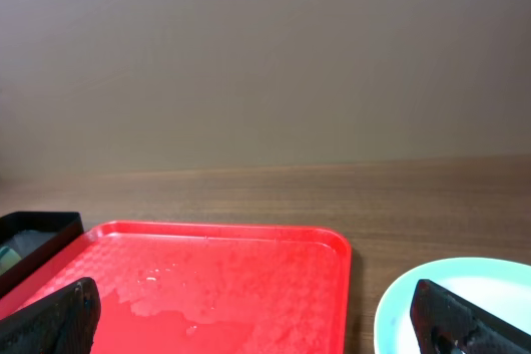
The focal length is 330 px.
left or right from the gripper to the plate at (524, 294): right
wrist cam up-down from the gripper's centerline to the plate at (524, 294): down: 5.5 inches
